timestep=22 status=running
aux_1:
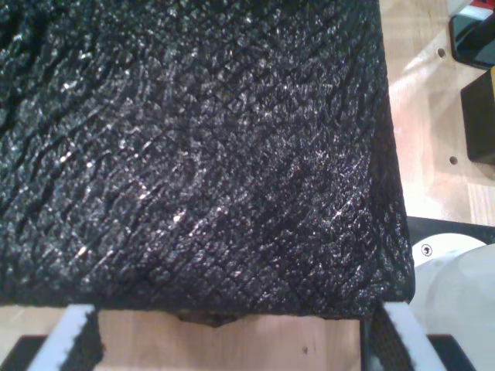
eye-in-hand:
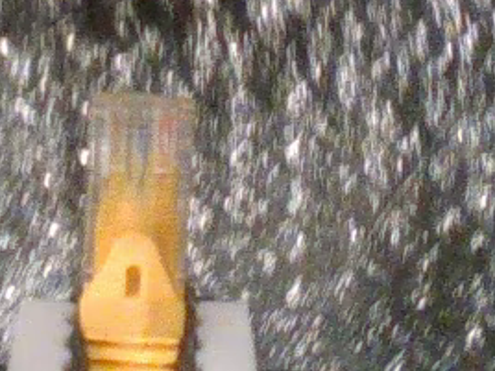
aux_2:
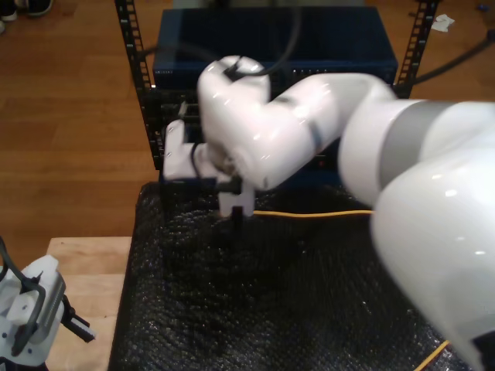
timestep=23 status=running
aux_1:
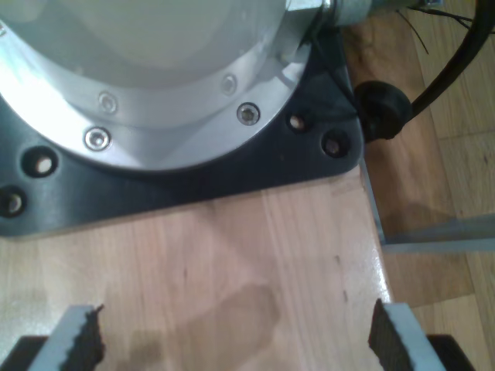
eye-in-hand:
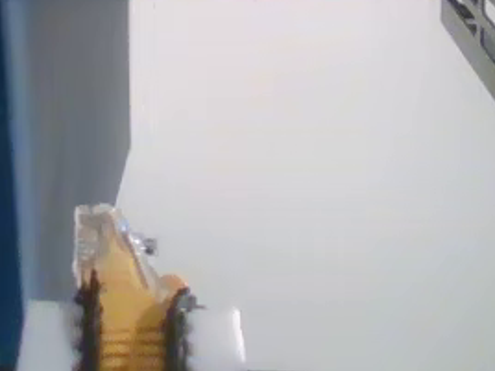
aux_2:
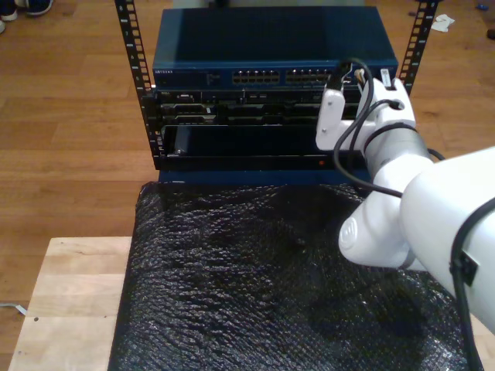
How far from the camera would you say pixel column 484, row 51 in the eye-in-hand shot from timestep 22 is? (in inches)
9.9 inches
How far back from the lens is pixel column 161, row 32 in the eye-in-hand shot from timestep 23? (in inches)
107.4 inches
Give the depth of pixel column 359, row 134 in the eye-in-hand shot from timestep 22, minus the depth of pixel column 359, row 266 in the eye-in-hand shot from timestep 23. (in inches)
-104.4 inches
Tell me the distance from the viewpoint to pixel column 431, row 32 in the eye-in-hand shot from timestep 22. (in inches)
9.7 inches
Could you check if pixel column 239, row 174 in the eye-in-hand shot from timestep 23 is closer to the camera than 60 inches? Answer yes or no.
No
